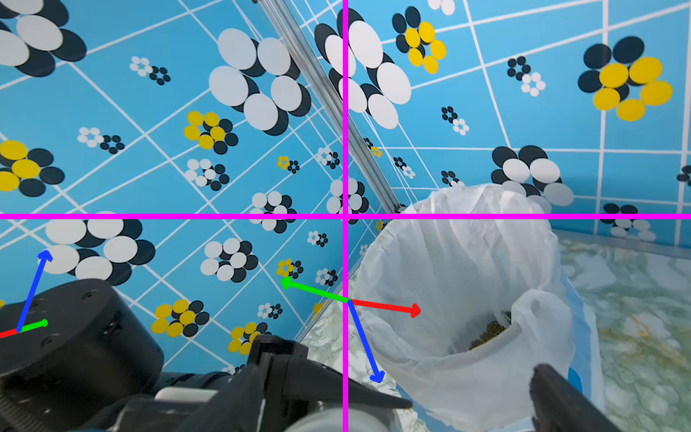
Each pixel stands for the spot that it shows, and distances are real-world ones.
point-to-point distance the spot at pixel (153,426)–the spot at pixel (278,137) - 70.8 centimetres
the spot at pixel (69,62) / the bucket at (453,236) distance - 67.4 centimetres
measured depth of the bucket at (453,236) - 42.9 centimetres
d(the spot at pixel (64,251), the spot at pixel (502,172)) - 82.3 centimetres
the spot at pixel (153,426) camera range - 11.3 centimetres
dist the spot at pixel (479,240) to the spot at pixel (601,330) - 24.0 centimetres
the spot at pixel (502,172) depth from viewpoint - 60.7 centimetres
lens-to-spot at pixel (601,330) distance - 41.4 centimetres
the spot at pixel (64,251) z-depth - 58.9 centimetres
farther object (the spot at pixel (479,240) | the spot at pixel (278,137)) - the spot at pixel (278,137)
